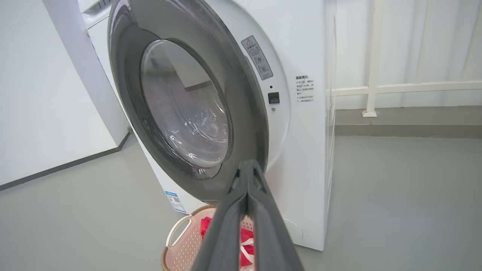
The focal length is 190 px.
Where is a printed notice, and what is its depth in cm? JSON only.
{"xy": [305, 83], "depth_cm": 32.3}
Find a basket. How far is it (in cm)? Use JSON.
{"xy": [179, 253], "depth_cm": 51.0}
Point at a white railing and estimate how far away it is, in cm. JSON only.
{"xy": [417, 87], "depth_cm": 92.6}
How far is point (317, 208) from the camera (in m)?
0.439
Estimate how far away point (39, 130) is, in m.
1.276
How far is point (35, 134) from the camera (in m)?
1.271
